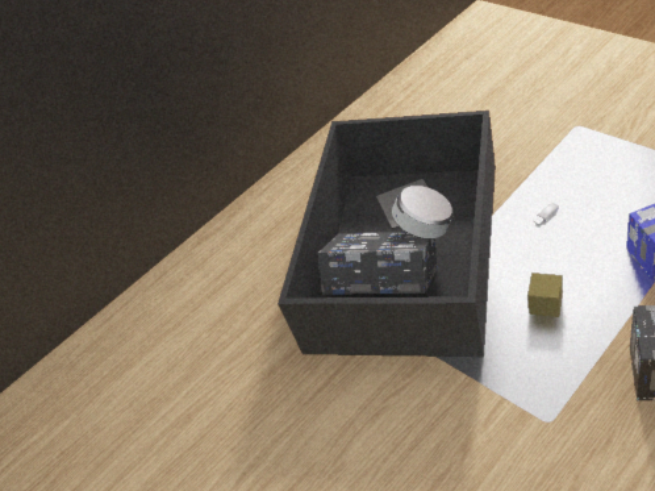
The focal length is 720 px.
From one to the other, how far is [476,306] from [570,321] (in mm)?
162

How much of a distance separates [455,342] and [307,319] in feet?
0.66

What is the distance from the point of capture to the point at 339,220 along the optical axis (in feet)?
3.92

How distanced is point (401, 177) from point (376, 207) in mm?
79

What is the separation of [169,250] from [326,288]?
359mm

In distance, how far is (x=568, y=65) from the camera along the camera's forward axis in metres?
1.34

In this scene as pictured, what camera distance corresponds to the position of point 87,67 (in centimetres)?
102.2

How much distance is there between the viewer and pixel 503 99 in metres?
1.32

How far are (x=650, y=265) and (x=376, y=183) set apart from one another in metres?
0.47

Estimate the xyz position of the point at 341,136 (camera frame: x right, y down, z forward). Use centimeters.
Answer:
(2.4, -18.3, 120.4)

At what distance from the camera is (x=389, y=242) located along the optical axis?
1022mm

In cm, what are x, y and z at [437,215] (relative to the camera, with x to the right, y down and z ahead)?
(15.6, -4.3, 100.9)

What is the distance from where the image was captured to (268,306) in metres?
1.12

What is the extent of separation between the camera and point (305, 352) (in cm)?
103.1

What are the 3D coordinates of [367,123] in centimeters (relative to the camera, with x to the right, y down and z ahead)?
(6.6, -20.0, 117.2)

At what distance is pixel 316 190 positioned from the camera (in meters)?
1.09

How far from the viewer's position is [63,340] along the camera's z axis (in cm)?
117.8
